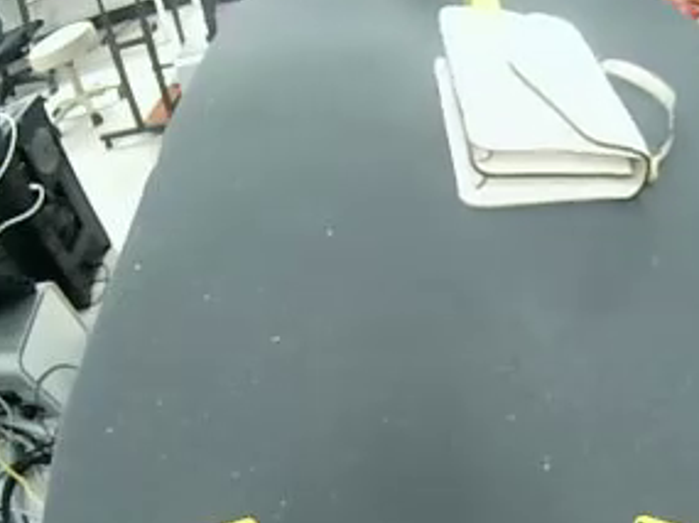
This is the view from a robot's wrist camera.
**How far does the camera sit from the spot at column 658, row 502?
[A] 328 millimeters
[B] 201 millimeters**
[B]

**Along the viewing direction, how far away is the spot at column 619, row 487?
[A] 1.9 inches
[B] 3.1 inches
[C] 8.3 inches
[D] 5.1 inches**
[C]

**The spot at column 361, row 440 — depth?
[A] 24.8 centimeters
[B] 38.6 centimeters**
[A]

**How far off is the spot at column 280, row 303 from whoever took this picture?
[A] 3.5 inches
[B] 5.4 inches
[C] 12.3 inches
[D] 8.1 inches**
[C]

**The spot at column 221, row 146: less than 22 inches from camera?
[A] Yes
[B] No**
[A]

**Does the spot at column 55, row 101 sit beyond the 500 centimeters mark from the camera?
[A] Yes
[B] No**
[B]

